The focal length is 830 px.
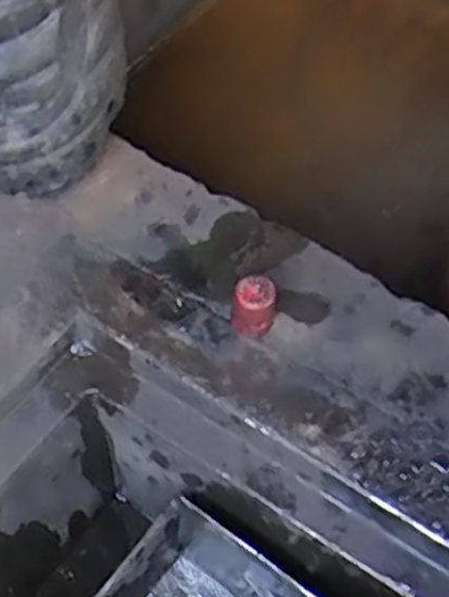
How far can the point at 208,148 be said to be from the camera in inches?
32.77

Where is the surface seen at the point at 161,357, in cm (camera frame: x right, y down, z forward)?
(-3.9, 3.7, 51.3)

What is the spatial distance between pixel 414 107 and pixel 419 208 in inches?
4.55

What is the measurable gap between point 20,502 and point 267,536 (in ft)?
0.54

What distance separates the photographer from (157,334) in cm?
52.4

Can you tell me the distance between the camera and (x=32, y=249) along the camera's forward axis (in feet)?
1.83

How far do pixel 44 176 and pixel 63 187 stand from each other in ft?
0.06

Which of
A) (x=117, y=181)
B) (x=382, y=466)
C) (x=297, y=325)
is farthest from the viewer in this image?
(x=117, y=181)

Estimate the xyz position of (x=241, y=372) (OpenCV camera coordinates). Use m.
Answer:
(0.010, 0.045, 0.507)

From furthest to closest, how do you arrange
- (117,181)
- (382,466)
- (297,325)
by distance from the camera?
(117,181)
(297,325)
(382,466)

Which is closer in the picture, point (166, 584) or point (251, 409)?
point (251, 409)

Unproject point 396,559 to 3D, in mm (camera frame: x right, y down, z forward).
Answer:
(98, 149, 470)

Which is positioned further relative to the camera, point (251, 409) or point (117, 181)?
point (117, 181)

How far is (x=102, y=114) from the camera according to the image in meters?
0.55

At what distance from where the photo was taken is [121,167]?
0.60 metres

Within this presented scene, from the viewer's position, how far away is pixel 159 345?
20.35 inches

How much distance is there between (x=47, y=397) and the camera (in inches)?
20.68

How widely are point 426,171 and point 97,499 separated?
0.40 metres

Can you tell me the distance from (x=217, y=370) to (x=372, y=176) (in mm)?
331

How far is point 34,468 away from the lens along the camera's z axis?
0.52 metres

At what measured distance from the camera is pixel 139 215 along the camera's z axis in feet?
1.89

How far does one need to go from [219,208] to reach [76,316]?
0.12 metres

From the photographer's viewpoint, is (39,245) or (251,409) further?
(39,245)
